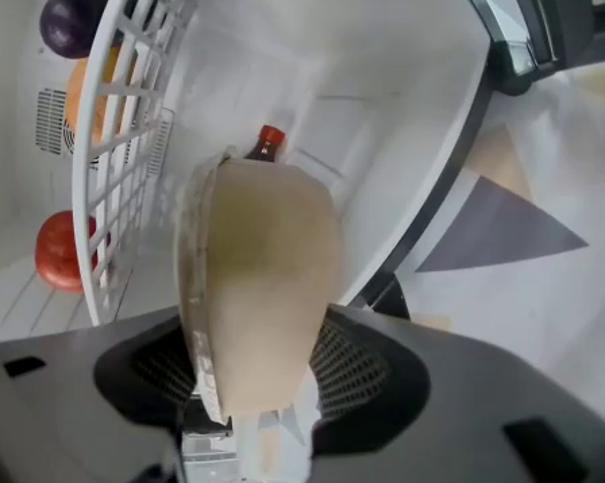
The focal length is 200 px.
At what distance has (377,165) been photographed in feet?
0.44

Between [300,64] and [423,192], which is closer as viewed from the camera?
[423,192]

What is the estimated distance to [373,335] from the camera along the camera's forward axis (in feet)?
0.21

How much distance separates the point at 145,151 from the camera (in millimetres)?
160

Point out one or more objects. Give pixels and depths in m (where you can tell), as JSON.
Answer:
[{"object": "white wire shelf", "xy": [133, 127]}, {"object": "container", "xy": [261, 275], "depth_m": 0.059}]

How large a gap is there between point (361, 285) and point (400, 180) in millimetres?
71

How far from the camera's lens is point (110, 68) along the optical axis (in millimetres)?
67

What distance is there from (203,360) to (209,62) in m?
0.27

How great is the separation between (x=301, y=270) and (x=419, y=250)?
0.12 meters

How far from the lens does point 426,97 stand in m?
0.10

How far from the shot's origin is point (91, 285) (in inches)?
4.01

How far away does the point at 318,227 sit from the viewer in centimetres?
6.8

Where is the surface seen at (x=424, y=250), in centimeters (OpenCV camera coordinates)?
(9.2, 0.9, 15.0)

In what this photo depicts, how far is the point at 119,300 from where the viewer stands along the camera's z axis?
7.35 inches

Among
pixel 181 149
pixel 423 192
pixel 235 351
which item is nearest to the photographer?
pixel 235 351

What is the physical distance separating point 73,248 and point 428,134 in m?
0.27

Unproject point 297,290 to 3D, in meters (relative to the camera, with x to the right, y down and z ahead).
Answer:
(-0.001, 0.016, 0.067)

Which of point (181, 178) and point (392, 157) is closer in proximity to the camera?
point (392, 157)
